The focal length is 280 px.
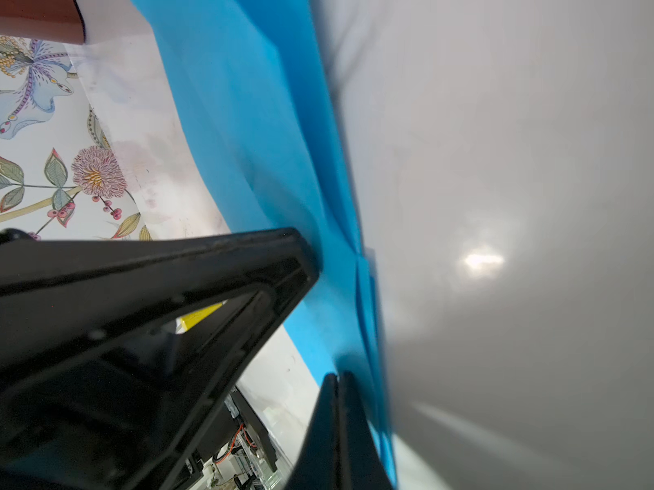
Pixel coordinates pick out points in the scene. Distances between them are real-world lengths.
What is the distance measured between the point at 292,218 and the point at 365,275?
0.028m

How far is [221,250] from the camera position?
7.0 centimetres

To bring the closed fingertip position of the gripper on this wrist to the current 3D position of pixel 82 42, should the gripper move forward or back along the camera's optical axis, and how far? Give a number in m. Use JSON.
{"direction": "forward", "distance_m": 0.152}

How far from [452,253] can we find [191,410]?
0.078 m

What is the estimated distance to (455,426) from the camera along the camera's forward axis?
65mm

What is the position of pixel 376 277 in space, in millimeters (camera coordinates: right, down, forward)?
(12, 7, 65)

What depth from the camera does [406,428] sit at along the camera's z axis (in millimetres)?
82

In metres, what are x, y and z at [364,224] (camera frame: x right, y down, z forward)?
(0.008, -0.004, 0.061)

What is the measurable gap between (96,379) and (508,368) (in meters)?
0.094

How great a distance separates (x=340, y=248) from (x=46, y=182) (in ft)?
2.117

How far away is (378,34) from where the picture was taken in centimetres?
4.0

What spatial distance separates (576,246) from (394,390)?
0.062m

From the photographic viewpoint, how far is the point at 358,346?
0.079 m

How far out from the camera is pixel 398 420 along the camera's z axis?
0.276 ft

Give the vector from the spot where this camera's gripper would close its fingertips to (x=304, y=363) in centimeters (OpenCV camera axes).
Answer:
(-1.2, 0.3, 2.8)

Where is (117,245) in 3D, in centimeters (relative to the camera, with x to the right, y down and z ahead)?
(-5.3, 0.0, 7.2)

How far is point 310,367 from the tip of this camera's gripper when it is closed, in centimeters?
2.6

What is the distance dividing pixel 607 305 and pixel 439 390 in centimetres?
4.1

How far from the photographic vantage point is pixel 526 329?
4.2 centimetres

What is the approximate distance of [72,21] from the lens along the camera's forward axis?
0.716 ft

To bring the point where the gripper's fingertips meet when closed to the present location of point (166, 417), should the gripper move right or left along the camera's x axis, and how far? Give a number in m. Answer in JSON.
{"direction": "left", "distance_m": 0.048}

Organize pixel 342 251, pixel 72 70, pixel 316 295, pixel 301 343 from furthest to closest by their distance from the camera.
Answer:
pixel 72 70
pixel 301 343
pixel 316 295
pixel 342 251

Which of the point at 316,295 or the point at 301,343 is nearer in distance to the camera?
the point at 316,295

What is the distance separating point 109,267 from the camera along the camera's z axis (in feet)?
0.216

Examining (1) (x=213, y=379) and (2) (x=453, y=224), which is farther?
(1) (x=213, y=379)

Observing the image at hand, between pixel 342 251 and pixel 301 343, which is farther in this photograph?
pixel 301 343

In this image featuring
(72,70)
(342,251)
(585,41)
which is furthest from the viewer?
(72,70)
